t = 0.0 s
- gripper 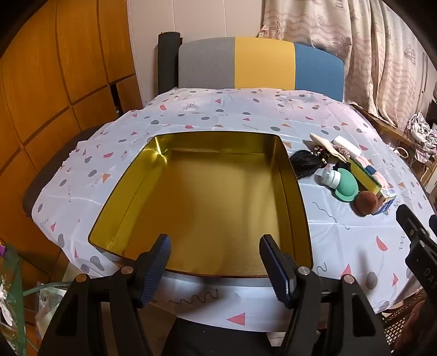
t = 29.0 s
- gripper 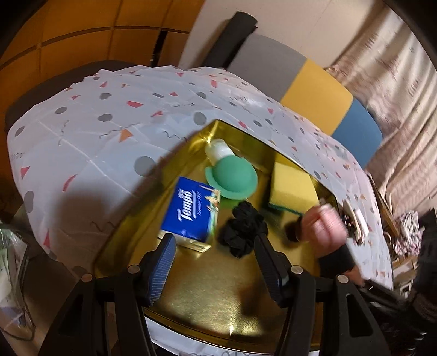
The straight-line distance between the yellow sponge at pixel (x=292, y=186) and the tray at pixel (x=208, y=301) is 0.19 meters.
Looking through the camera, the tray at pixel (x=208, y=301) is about 0.15 meters away.
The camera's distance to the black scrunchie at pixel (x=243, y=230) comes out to 0.18 meters.
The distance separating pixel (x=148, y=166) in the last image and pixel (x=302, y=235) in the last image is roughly 0.23 meters.
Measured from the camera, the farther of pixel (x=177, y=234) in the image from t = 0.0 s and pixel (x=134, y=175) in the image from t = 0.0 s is pixel (x=134, y=175) in the image from t = 0.0 s.
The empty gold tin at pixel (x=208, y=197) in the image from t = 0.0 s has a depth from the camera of 0.28 meters.
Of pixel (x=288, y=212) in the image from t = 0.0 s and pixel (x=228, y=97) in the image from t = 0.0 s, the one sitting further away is pixel (x=228, y=97) in the image from t = 0.0 s.
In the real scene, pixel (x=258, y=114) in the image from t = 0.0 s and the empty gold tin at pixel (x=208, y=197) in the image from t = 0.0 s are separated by 0.44 meters, point to point.
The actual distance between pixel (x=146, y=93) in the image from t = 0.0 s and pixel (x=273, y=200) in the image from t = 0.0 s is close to 1.55 meters.
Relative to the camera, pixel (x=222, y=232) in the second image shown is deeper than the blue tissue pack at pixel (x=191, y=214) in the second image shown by 0.03 meters.
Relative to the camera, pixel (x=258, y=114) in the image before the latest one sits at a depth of 0.56 meters.
